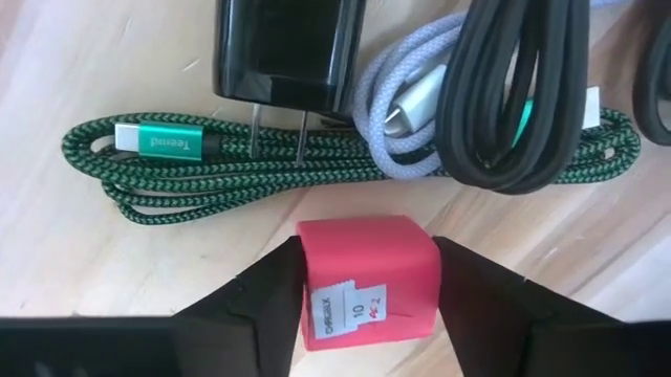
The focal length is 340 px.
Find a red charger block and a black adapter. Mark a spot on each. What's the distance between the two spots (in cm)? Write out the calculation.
Red charger block: pixel (371, 254), depth ≈ 9.6 cm
Black adapter: pixel (287, 40), depth ≈ 7.3 cm
Difference in the image plane ≈ 5.4 cm
Depth difference = 9.6 − 7.3 = 2.3 cm
Straight-line distance = √(difference in the image plane² + depth difference²) = √(5.4² + 2.3²) = 5.9 cm
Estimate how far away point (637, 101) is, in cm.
10.8
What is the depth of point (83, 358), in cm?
3.7
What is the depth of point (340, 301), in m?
0.10
